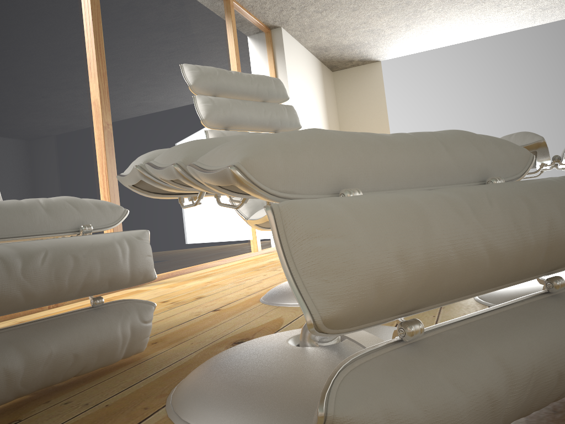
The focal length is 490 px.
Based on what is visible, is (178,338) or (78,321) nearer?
(78,321)

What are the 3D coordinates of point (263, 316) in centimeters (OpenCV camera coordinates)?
(-6, 36, 149)

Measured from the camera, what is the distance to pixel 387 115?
7150 millimetres

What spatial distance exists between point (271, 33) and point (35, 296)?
5081 mm

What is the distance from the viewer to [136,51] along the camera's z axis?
319 cm

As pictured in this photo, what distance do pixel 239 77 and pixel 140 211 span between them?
1289mm

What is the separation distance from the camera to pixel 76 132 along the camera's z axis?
2.61 m

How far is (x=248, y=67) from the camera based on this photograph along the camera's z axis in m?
4.85

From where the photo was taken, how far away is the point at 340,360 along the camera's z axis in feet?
2.48

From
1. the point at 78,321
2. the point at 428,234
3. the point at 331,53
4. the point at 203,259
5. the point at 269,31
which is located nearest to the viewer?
the point at 428,234

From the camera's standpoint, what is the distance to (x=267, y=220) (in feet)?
5.46

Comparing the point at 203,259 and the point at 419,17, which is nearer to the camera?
the point at 203,259

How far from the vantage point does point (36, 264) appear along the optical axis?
883 millimetres

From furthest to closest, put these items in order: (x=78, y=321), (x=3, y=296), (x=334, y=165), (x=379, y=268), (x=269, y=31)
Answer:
(x=269, y=31) → (x=78, y=321) → (x=3, y=296) → (x=334, y=165) → (x=379, y=268)

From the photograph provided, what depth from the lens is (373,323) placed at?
1.58ft

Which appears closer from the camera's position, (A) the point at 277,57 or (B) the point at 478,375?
(B) the point at 478,375

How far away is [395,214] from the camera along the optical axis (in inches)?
18.5

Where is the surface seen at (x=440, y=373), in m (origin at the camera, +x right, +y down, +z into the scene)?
(0.15, 0.17, 0.48)

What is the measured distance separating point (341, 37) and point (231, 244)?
3.28m

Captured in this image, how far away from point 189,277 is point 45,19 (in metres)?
1.64

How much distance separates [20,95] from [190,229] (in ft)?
4.96

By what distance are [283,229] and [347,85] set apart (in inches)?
283

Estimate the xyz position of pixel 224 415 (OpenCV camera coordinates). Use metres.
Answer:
(-0.08, 0.30, 0.68)
